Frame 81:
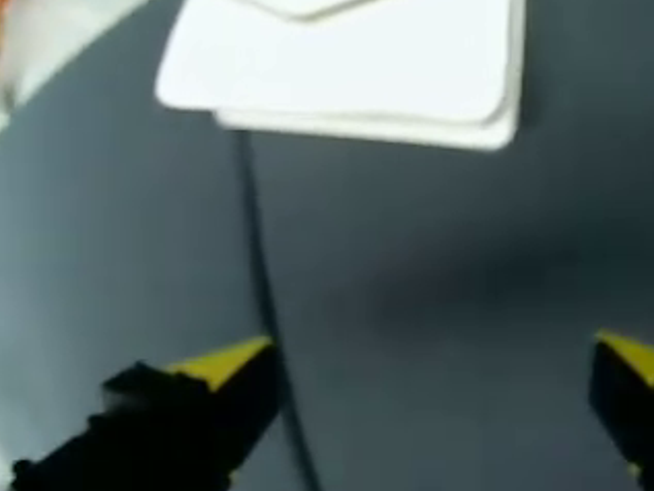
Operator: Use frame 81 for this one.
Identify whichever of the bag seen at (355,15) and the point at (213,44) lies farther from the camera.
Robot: point at (213,44)
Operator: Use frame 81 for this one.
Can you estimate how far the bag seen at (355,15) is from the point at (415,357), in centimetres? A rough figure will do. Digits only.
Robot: 18
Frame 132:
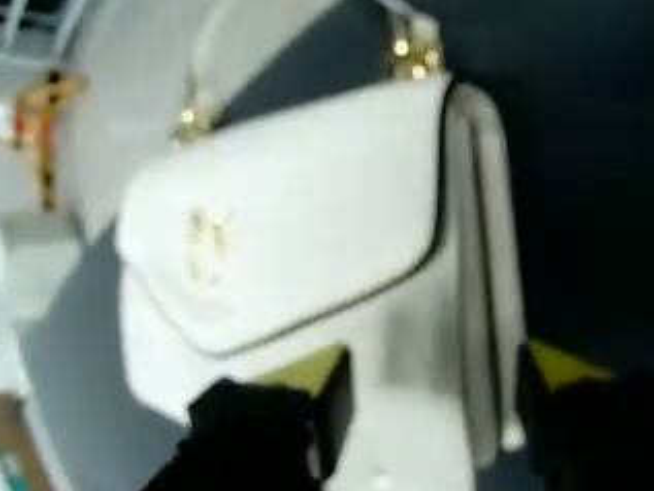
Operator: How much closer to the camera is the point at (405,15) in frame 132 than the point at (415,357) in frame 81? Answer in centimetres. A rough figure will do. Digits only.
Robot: 8
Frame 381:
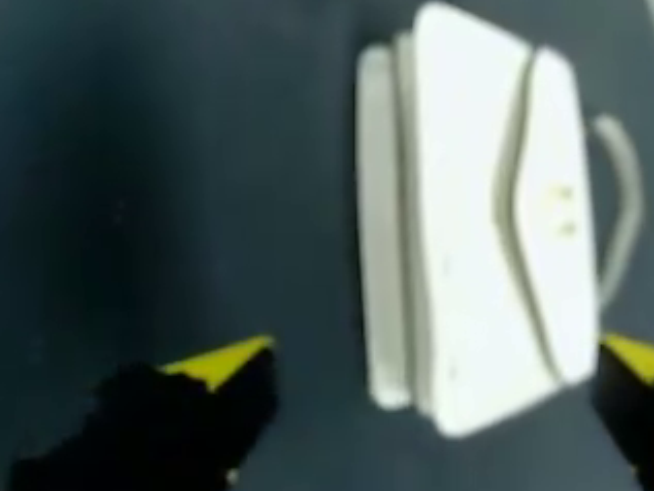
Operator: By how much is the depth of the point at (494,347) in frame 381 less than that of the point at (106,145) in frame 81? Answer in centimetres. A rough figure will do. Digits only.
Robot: 19
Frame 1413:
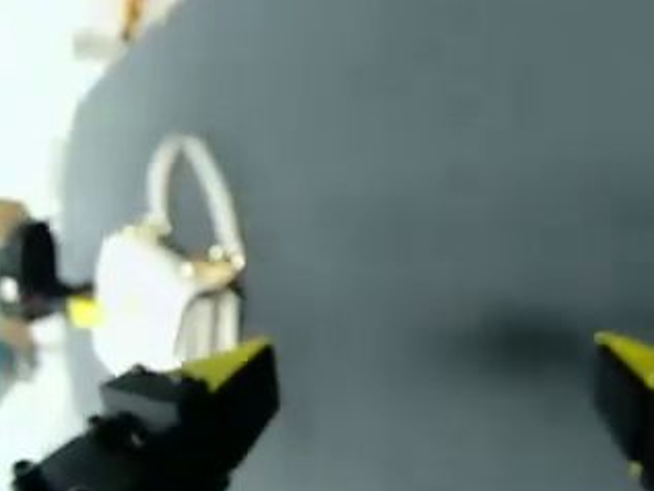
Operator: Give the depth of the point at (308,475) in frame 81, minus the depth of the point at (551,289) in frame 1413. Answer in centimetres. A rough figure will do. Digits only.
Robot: 12
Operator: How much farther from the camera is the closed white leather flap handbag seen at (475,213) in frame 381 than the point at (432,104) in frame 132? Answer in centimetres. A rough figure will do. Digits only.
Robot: 8
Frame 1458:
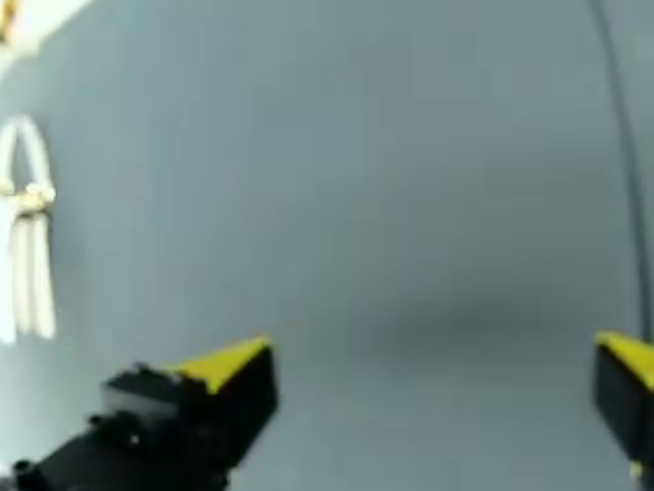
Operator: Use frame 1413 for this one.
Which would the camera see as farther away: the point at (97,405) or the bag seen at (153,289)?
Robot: point at (97,405)
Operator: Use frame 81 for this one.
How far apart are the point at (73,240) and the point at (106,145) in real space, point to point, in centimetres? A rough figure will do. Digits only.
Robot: 12
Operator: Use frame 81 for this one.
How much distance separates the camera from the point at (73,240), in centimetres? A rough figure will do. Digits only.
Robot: 42
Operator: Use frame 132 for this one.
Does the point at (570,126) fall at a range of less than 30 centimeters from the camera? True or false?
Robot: True
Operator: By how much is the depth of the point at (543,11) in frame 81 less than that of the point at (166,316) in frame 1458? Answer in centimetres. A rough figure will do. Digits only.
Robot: 12
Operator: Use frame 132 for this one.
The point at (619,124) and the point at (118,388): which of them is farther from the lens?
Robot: point at (118,388)
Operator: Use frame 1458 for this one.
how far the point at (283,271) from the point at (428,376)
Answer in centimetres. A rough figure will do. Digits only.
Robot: 10
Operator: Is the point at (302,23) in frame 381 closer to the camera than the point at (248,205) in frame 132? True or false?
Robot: False
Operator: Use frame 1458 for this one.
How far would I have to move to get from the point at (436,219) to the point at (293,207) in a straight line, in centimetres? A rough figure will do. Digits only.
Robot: 8
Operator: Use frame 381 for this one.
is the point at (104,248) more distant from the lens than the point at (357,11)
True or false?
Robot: False
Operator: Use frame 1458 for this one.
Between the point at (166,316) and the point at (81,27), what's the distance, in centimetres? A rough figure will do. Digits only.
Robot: 34
